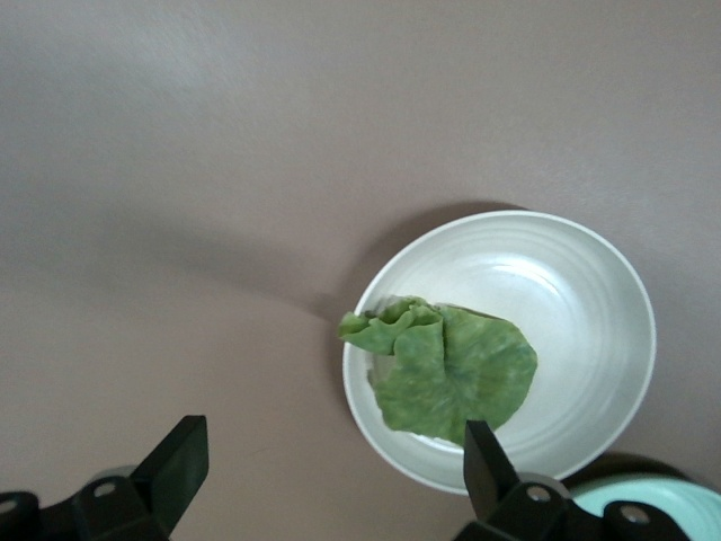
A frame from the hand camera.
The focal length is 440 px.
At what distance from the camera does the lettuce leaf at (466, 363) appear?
about 285 millimeters
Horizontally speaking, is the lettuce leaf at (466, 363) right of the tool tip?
yes
